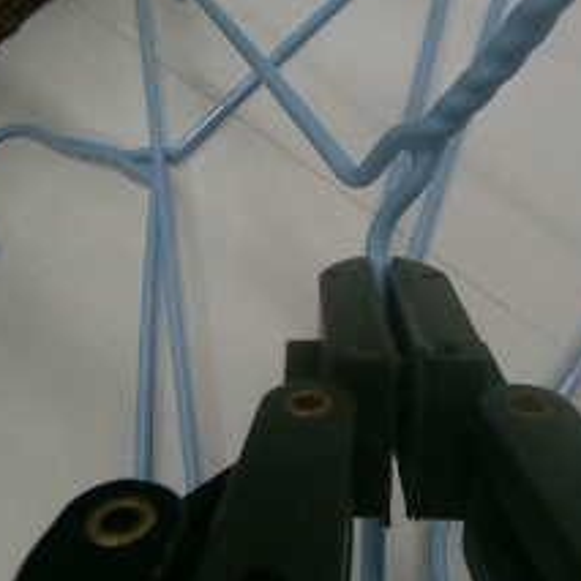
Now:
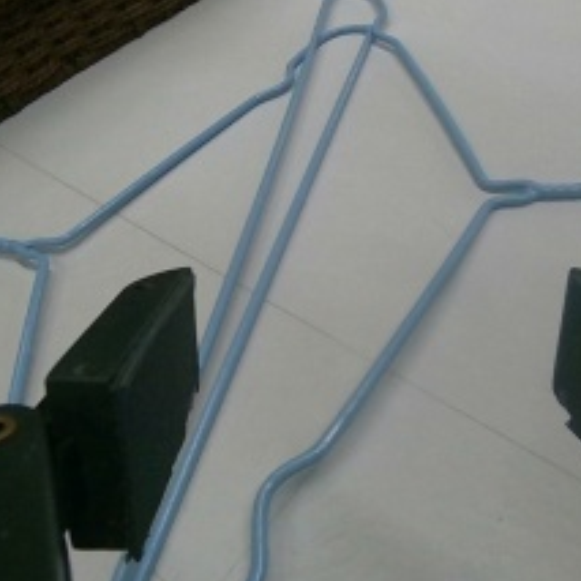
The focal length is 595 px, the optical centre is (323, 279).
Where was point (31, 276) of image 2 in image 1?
[143, 195]
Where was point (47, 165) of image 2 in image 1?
[142, 37]
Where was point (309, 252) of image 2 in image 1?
[479, 185]
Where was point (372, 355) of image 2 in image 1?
[564, 340]
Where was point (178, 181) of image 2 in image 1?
[304, 69]
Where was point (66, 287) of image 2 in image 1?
[184, 209]
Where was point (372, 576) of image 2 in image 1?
out of view
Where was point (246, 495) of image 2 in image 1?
hidden
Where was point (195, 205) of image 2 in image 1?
[328, 107]
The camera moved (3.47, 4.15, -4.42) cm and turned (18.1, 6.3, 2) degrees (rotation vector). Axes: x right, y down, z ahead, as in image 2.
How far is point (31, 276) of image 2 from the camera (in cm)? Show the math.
Match in image 1: (143, 195)
Lens distortion: small
With the camera's turn undone = (143, 195) rotated by (-18.1, -6.3, -2) degrees = (67, 393)
Disparity in y = 393 - 276 = 117 px
Pixels from centre = 393 - 279 = 114 px
Depth = (focal length * move down - pixels from centre * move ahead) / disparity = (595 * 4.15 - 114 * (-4.42)) / 117 = (2469.25 - (-503.88)) / 117 = 2973.13 / 117 = 25.4 cm
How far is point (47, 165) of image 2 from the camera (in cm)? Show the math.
Match in image 1: (142, 37)
Lens distortion: small
With the camera's turn undone = (142, 37) rotated by (-18.1, -6.3, -2) degrees = (78, 239)
Disparity in y = 239 - 165 = 74 px
Pixels from centre = 239 - 279 = -40 px
Depth = (focal length * move down - pixels from centre * move ahead) / disparity = (595 * 4.15 - (-40) * (-4.42)) / 74 = (2469.25 - 176.8) / 74 = 2292.45 / 74 = 31.0 cm
